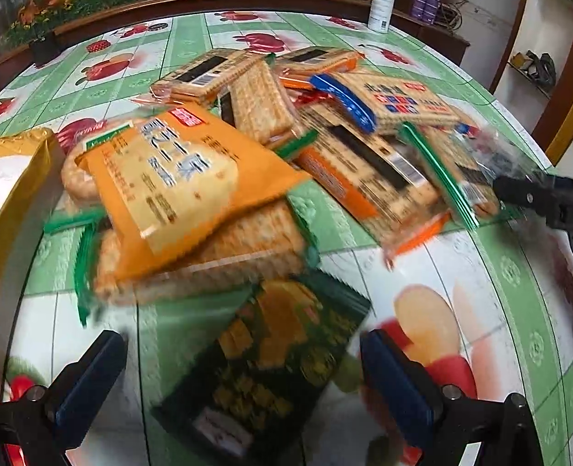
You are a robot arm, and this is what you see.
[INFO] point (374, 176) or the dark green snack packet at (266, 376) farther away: Point (374, 176).
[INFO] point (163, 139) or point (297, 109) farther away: Point (297, 109).
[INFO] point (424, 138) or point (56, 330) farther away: Point (424, 138).
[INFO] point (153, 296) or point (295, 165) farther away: Point (295, 165).
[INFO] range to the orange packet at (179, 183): 9.8 centimeters.
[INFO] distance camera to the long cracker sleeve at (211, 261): 10.0 centimeters.
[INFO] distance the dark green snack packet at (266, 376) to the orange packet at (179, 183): 7.8 centimeters.
